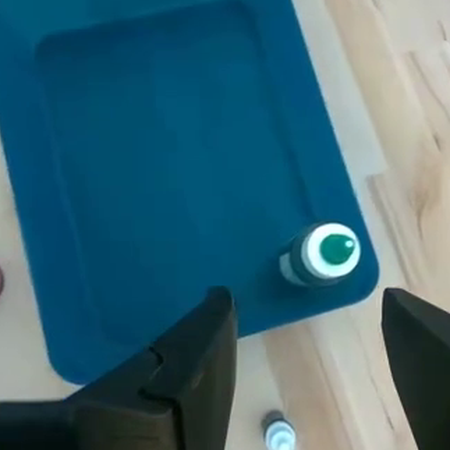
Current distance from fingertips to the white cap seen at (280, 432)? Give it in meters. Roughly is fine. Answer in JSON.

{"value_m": 0.19}

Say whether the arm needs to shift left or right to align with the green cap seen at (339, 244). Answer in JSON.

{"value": "right"}

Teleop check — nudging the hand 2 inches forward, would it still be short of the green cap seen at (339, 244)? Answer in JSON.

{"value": true}

